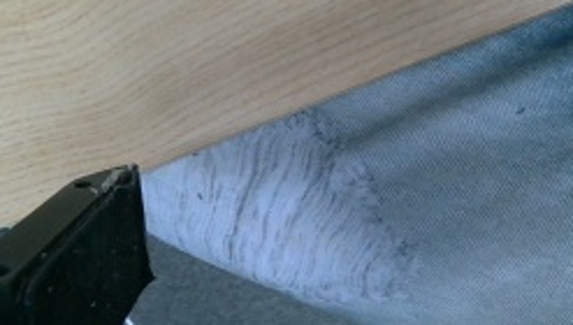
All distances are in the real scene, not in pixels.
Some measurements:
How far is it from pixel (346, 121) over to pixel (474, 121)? 43 mm
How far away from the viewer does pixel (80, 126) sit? 124 mm
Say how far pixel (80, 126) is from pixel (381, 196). 100 mm
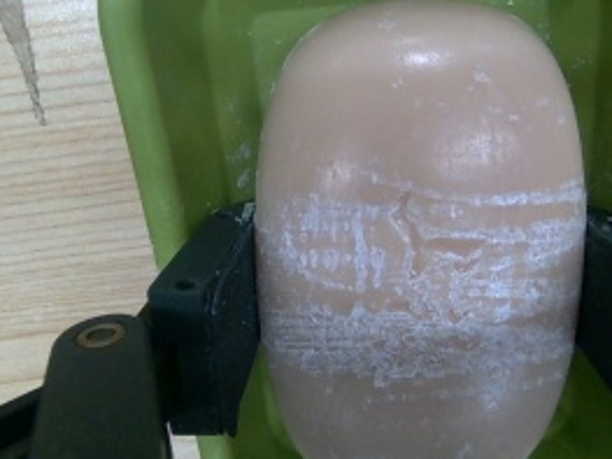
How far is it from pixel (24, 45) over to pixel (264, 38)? 55 mm
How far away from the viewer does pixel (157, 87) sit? 81 mm
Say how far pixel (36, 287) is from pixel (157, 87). 84 mm
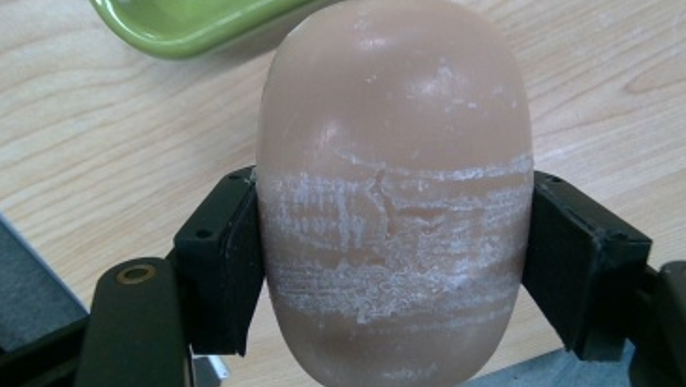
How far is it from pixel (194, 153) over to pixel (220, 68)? 37 mm
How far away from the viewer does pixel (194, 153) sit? 170 mm
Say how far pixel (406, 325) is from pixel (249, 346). 160 mm
